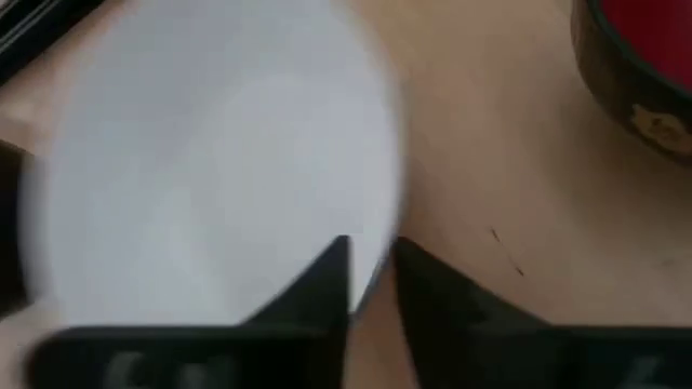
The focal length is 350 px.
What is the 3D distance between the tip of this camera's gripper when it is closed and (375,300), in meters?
0.053

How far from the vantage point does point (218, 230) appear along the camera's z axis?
0.162m

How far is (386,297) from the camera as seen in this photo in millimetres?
152

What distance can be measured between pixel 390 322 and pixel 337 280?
8.6cm

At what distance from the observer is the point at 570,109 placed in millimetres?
144

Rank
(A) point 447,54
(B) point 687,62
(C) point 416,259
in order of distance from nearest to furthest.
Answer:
(C) point 416,259 < (B) point 687,62 < (A) point 447,54

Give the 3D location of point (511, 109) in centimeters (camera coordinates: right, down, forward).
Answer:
(7.4, -3.8, 15.4)

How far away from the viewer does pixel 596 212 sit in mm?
131

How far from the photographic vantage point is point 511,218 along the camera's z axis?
141 millimetres

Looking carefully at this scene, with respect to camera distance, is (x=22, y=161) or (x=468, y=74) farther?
(x=22, y=161)

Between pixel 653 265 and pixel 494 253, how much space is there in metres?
0.051

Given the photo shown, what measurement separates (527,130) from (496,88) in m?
0.025

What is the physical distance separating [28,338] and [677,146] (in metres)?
0.350

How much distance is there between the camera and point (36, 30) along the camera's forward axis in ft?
1.079

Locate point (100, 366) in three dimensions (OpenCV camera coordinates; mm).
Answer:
(-25, 18, 36)

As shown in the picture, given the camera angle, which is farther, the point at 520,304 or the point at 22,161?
the point at 22,161

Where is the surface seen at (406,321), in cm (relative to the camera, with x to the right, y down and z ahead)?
(1.6, 3.3, 9.1)

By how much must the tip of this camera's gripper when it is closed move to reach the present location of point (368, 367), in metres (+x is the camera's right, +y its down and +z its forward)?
(-0.001, 0.055, 0.038)

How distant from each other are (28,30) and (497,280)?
1.474 feet

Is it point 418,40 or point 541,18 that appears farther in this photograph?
point 418,40

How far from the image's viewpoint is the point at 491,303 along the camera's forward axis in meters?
0.064

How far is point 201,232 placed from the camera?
0.164m

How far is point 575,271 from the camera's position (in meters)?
0.128

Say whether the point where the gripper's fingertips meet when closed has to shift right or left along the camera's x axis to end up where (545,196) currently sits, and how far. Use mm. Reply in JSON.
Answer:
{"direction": "right", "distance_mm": 70}

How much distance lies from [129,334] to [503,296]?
13.3cm

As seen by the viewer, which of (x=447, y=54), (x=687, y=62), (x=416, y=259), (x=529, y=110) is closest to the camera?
(x=416, y=259)

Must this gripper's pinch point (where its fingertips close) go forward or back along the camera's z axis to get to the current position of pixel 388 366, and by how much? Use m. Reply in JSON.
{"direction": "forward", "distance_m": 0.035}
